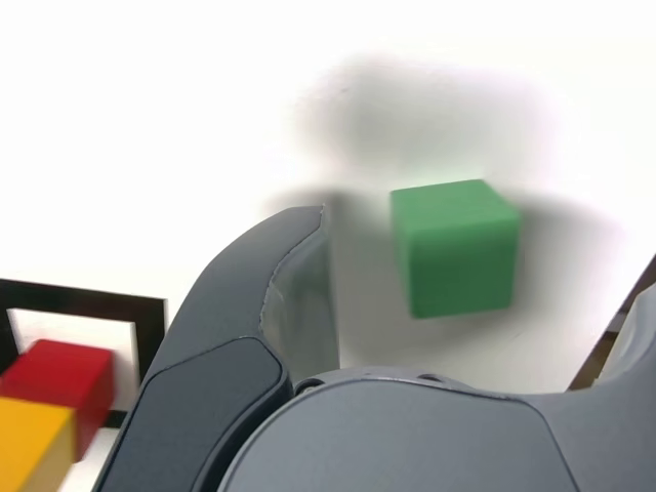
**Question:** Tell me the distance from the viewpoint to the red cube seen at x=56, y=375.
**Answer:** ~19.4 cm

**Question:** From where this photo was taken, how far away is the green cube seen at x=454, y=246?
**Answer:** ~14.3 cm

**Question:** Tell me how far into the scene pixel x=432, y=231 sits, measured from the camera.
**Answer:** ~14.1 cm

**Question:** Of the two, pixel x=115, y=344 and pixel x=50, y=421, which is closest to the camera?
**Answer:** pixel x=50, y=421

**Question:** how far apart the red cube seen at x=56, y=375 and the green cube seen at x=454, y=246
**Answer:** ~19.6 cm

**Question:** Give me the range from the camera to pixel x=547, y=232.
**Answer:** ~18.3 cm

**Question:** Range to pixel x=400, y=314?
**Answer:** ~20.6 cm

**Question:** For the log: distance between pixel x=115, y=344 and pixel x=50, y=421?
**Answer:** ~4.8 cm

